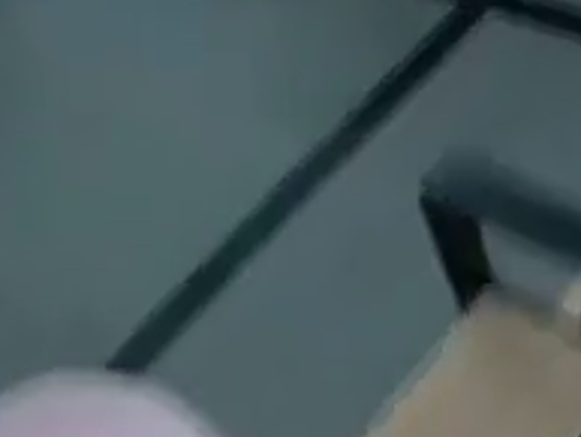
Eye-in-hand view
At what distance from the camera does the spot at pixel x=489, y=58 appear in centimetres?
Approximately 182 centimeters.
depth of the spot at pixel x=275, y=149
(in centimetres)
Close to 187 centimeters.
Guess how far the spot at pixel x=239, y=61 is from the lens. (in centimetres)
I'd estimate 207 centimeters.
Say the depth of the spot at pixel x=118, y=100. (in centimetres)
That's 212 centimeters.
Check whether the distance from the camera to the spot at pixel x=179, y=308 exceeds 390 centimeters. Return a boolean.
false
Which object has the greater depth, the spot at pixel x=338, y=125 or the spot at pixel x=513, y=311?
That's the spot at pixel x=338, y=125.
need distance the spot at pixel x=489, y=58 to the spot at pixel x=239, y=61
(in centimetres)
About 52 centimeters, straight-line.
